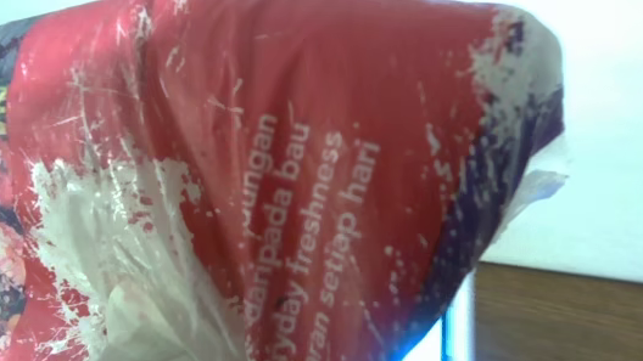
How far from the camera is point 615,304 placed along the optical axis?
0.235 meters

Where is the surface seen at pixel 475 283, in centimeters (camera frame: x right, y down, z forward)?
(10.2, 6.8, 26.7)

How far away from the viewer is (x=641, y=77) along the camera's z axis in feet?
0.768

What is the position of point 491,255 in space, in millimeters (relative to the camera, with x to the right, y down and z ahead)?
(111, 50, 265)

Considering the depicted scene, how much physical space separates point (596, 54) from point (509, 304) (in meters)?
0.164

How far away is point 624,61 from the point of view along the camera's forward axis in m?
0.243

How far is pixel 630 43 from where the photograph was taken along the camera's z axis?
0.808 ft

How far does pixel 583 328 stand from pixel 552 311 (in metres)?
0.017

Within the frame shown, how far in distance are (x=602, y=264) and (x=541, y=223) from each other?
0.136ft

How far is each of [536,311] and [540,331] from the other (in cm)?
1.2

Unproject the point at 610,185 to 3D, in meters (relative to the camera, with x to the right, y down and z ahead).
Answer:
(0.158, 0.003, 0.223)

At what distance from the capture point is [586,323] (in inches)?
9.20

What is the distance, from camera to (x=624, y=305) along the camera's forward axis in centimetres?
23.4

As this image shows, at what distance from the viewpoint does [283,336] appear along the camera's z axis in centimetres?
6.6

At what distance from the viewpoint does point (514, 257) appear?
25.8cm

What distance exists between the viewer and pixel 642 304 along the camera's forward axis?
23.2cm

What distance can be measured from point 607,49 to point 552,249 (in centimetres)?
12.7
